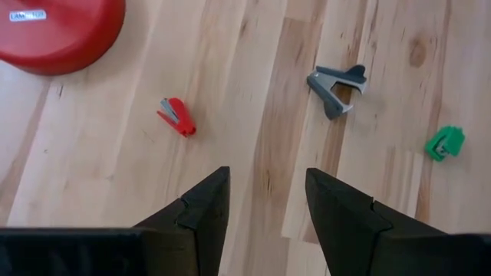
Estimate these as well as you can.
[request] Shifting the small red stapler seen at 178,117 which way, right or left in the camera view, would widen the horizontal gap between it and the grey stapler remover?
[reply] Left
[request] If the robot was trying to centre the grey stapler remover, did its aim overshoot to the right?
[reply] No
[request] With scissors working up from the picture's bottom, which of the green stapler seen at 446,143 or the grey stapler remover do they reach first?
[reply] The green stapler
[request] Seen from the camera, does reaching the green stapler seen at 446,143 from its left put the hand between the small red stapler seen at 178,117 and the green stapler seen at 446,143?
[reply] Yes
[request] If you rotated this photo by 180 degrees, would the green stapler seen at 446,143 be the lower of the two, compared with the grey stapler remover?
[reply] No
